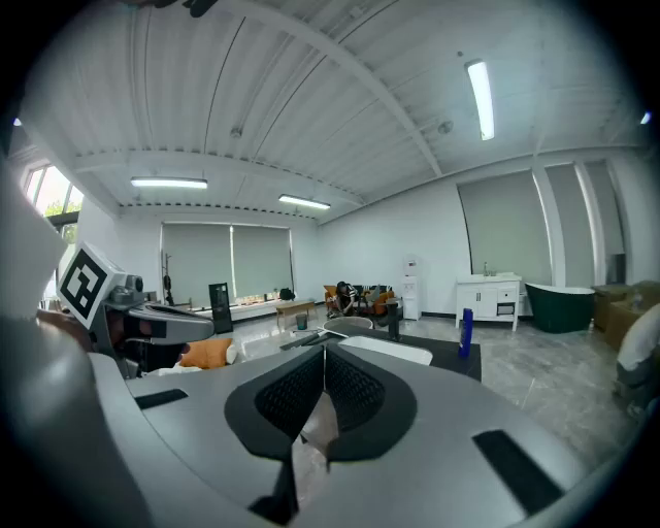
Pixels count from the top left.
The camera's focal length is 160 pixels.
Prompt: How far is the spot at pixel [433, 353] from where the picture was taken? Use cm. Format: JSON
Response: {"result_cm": 50.8}

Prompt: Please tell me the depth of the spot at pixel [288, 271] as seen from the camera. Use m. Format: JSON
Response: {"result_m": 4.330}

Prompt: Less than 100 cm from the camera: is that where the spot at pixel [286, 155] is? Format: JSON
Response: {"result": false}

